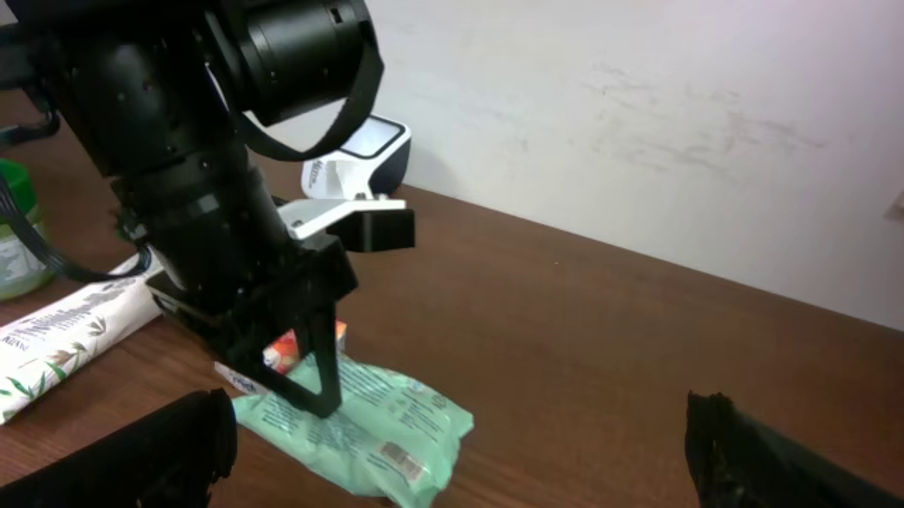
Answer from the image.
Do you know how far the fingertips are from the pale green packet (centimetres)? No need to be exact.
17 centimetres
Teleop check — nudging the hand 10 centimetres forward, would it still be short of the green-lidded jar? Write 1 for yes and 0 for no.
1
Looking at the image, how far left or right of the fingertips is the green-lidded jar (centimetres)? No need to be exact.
left: 30 centimetres
